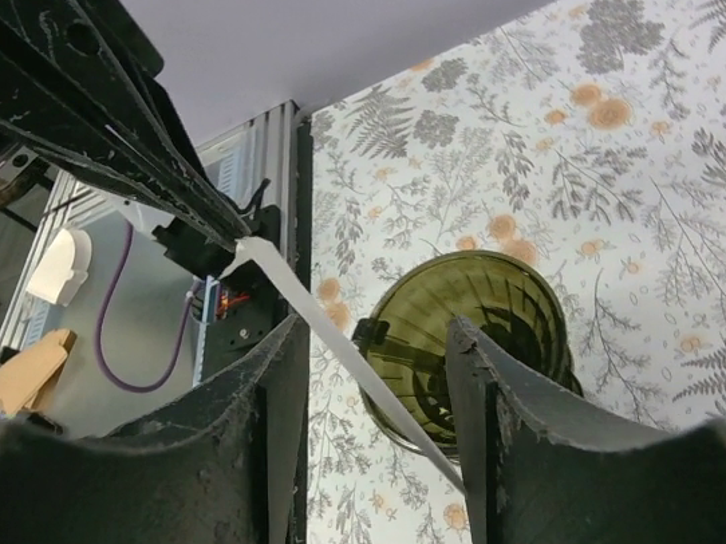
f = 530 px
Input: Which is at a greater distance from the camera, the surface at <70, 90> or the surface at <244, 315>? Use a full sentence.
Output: Checking the surface at <70, 90> against the surface at <244, 315>, the farther from the camera turns out to be the surface at <244, 315>.
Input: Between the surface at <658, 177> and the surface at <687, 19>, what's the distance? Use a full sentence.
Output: In the real scene, the surface at <658, 177> and the surface at <687, 19> are separated by 20.3 centimeters, point to point.
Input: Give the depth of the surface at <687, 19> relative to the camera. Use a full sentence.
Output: In this image, the depth of the surface at <687, 19> is roughly 52.7 centimeters.
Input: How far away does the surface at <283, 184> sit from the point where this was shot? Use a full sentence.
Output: Looking through the camera, the surface at <283, 184> is about 72.2 centimeters away.
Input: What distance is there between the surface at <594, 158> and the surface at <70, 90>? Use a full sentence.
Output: The estimated distance from the surface at <70, 90> to the surface at <594, 158> is 46.9 centimeters.
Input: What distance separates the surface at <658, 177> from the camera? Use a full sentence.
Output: By my estimate, the surface at <658, 177> is 46.1 centimeters from the camera.
